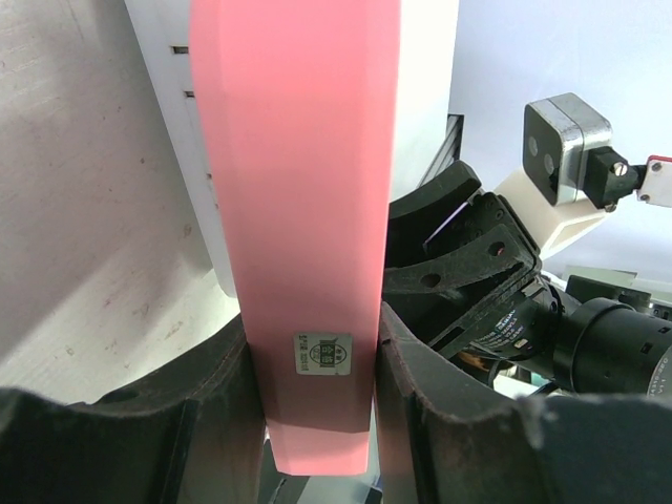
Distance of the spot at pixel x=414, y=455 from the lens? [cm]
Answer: 6.1 centimeters
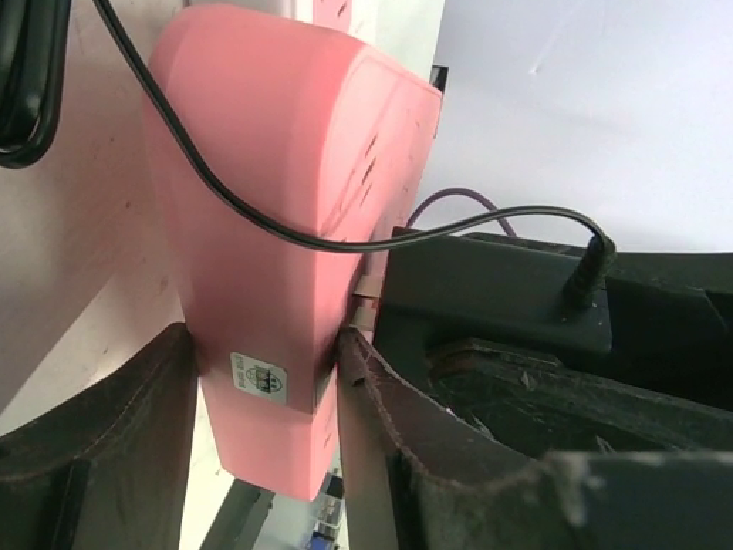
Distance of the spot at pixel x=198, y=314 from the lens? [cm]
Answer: 12.3 centimeters
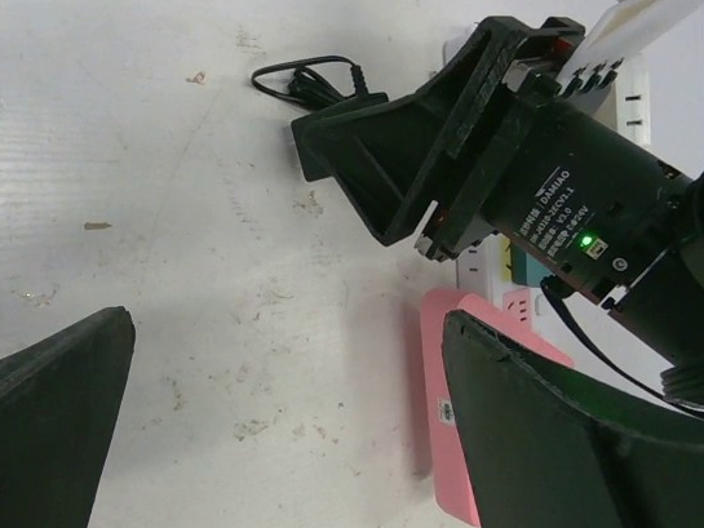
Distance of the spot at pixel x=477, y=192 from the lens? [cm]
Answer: 21.8 centimeters
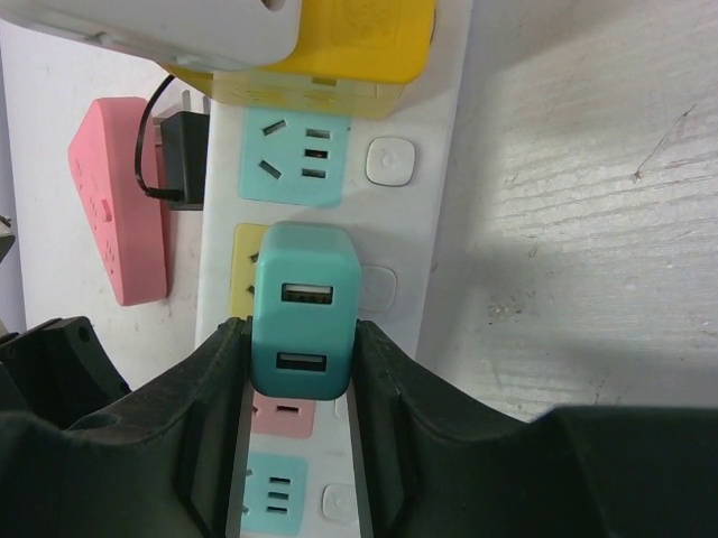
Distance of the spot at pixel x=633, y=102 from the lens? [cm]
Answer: 14.2 centimeters
